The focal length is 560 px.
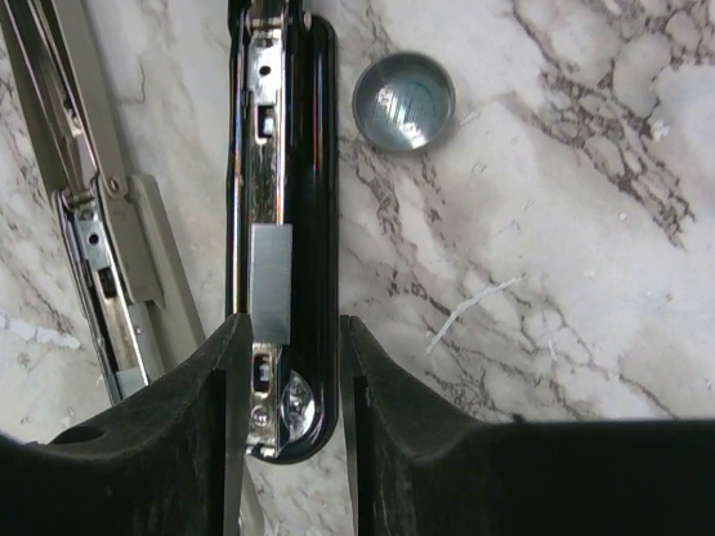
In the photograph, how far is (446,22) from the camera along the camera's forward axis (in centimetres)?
18.9

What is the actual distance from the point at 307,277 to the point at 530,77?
99 mm

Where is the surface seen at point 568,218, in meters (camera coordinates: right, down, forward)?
(0.069, -0.017, 0.189)

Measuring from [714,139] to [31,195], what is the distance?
24.5 cm

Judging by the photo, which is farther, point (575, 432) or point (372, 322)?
point (372, 322)

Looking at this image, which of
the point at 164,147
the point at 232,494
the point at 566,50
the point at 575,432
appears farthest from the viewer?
the point at 164,147

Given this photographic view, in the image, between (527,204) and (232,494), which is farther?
(527,204)

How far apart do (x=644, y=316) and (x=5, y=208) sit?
9.50 inches

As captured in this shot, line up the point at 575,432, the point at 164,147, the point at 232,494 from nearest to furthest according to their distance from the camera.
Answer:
the point at 575,432 → the point at 232,494 → the point at 164,147

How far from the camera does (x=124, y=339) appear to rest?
18.5cm

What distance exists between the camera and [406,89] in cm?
18.0

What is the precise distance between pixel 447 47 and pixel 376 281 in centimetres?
8.3

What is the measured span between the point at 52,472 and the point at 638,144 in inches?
7.50

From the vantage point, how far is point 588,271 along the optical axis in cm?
19.0

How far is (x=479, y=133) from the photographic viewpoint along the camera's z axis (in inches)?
7.50

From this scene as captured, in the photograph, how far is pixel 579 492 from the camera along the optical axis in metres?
0.032

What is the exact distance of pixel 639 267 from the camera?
18.8 cm

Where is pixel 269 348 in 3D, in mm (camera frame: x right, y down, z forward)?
(-27, 25, 173)

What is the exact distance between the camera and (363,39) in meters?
0.193

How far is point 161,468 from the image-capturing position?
0.063m

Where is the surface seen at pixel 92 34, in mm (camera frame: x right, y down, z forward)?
(-102, -90, 205)

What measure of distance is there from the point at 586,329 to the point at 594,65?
0.086m

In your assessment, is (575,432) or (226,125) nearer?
(575,432)
